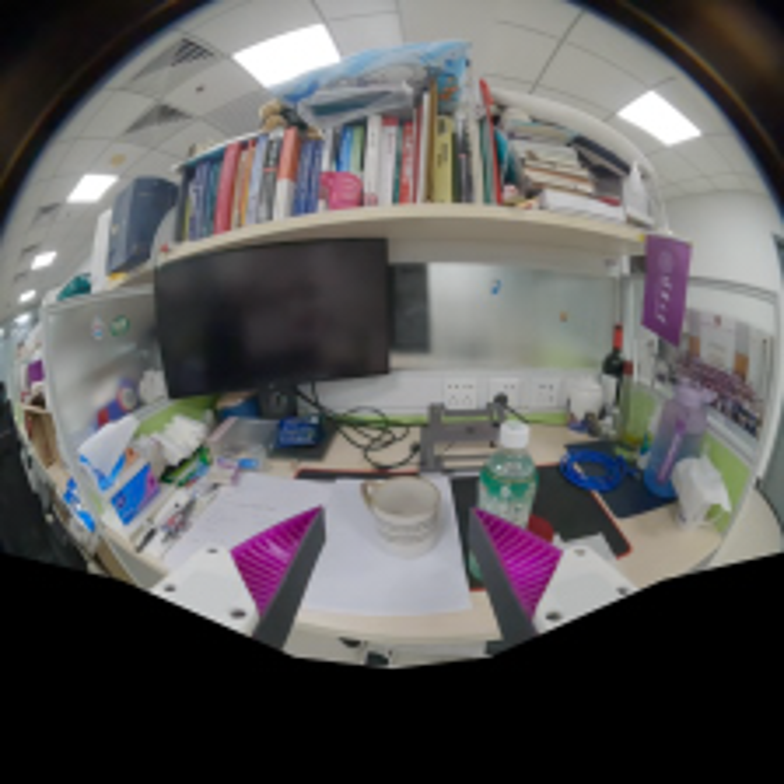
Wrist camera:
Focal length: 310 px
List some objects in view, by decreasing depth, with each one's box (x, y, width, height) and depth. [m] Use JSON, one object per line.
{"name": "black computer monitor", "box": [154, 238, 238, 161], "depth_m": 0.591}
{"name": "book", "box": [214, 144, 28, 90], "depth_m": 0.514}
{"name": "blue cable coil", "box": [560, 452, 74, 42], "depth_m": 0.496}
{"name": "white paper sheet", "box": [164, 472, 168, 98], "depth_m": 0.486}
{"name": "book", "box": [259, 130, 25, 94], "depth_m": 0.469}
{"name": "book", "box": [434, 116, 21, 87], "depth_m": 0.463}
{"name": "book", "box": [399, 122, 17, 81], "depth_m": 0.448}
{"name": "book", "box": [378, 116, 21, 90], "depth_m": 0.448}
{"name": "book", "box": [273, 126, 28, 94], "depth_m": 0.445}
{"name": "book", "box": [364, 116, 18, 90], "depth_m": 0.440}
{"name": "white ceramic mug", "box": [360, 476, 81, 80], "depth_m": 0.432}
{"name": "black desk mat", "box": [567, 441, 105, 77], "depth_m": 0.411}
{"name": "white paper sheet", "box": [301, 476, 168, 140], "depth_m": 0.345}
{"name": "green plastic bottle", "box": [469, 420, 70, 158], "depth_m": 0.263}

